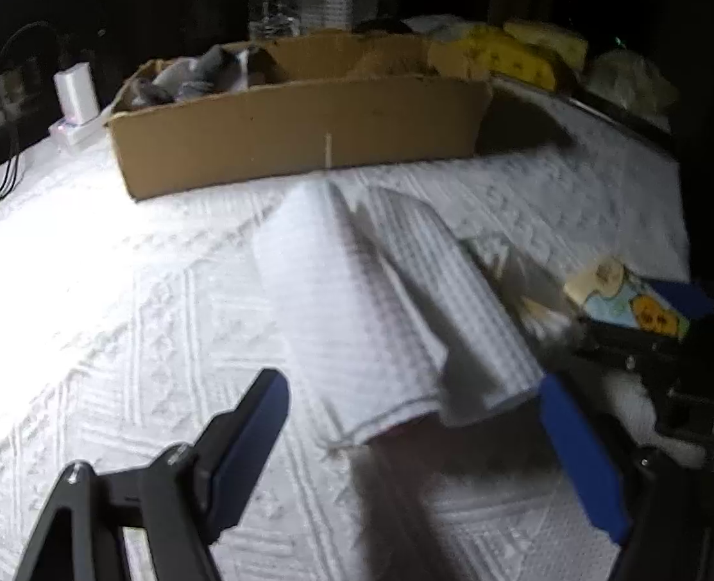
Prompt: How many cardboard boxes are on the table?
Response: There is one cardboard box on the table.

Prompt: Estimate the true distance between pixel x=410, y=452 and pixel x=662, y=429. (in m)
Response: 0.091

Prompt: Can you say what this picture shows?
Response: A folded white cloth with a waffle texture sits between two blue-padded gripper fingers over a table with a white patterned cover, with an open cardboard box behind it.

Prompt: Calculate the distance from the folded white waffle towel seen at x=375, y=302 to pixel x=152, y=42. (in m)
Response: 0.548

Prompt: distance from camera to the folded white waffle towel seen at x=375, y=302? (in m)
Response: 0.125

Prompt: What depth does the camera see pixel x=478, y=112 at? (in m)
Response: 0.247

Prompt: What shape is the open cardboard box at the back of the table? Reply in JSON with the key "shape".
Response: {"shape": "rectangular"}

